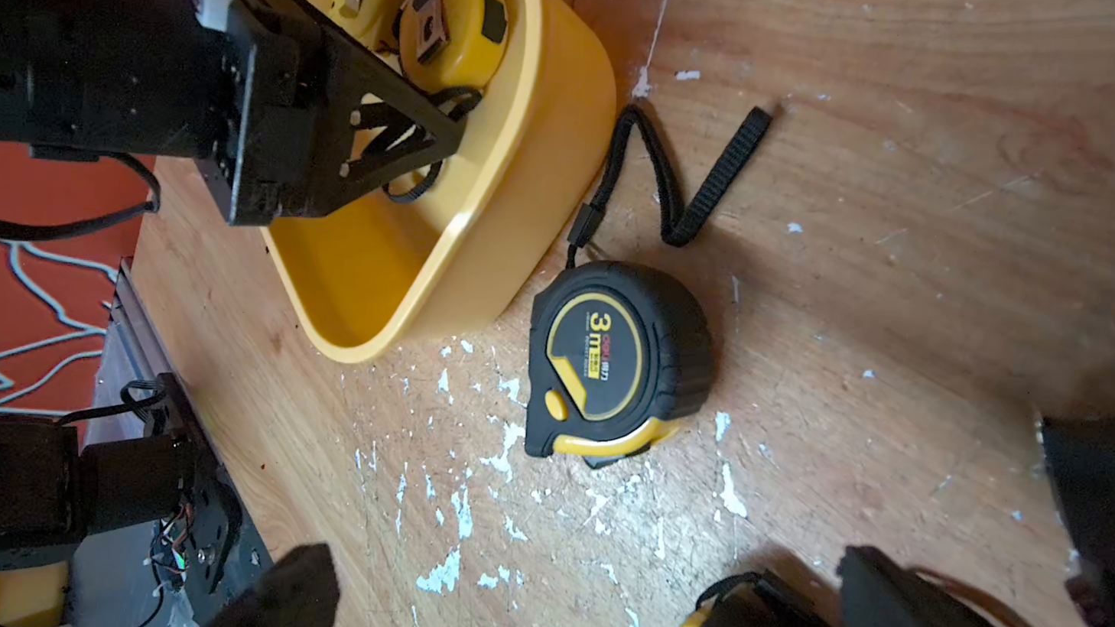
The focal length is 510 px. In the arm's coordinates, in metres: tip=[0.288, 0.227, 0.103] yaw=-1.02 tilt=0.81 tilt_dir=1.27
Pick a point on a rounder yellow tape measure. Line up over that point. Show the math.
Rounder yellow tape measure: pixel (617, 336)
Going straight down, the gripper lands at: (754, 480)
Error right in the image ≈ -0.031 m
Error up in the image ≈ 0.044 m
Image right, in the arm's axes = (cos(yaw), sin(yaw)) = (cos(-1.02), sin(-1.02)) = (0.523, -0.852)
Image up, in the arm's axes = (-sin(yaw), cos(yaw)) = (0.852, 0.523)
Move = error right × image right + error up × image up = -0.031 × (0.523, -0.852) + 0.044 × (0.852, 0.523) = (0.021, 0.049) m
Goal = tip + move = (0.288, 0.227) + (0.021, 0.049) = (0.309, 0.276) m
Length of the move = √(0.021² + 0.049²) = 0.053 m
Lined up before moving (within 0.02 m)? 0.053 ≥ 0.02, so no
